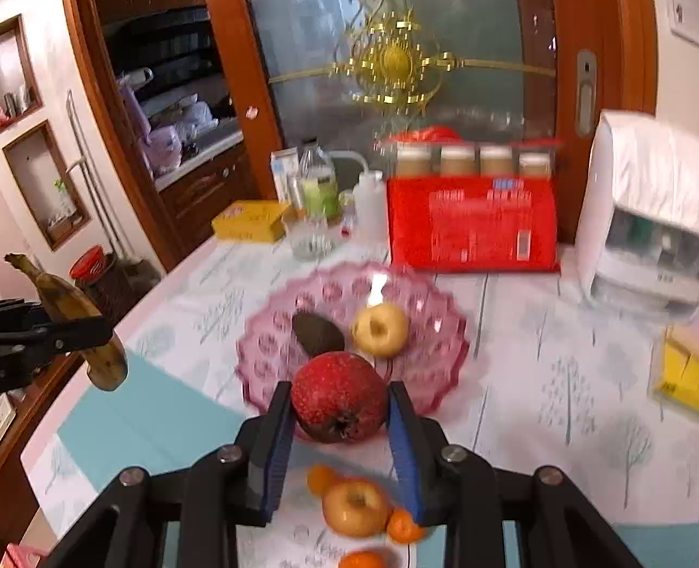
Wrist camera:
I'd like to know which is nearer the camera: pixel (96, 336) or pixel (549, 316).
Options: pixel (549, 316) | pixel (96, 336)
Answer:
pixel (96, 336)
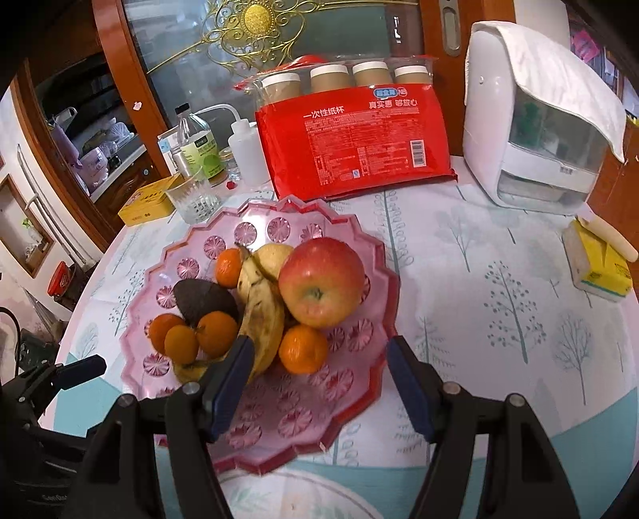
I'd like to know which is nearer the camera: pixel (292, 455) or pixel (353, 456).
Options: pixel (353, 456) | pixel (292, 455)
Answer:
pixel (292, 455)
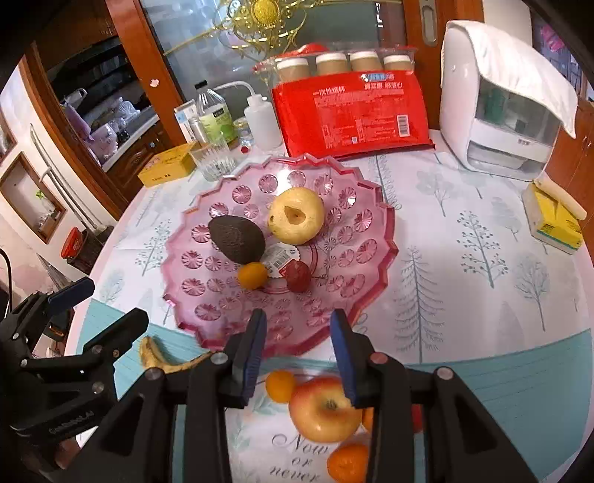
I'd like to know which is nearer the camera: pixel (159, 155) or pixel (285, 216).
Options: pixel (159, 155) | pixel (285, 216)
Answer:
pixel (285, 216)
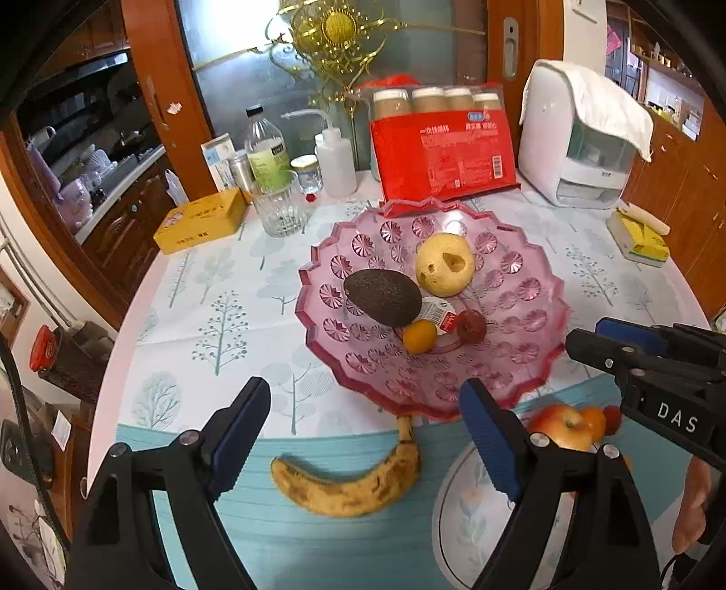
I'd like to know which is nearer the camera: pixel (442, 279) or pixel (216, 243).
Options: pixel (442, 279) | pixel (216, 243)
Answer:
pixel (442, 279)
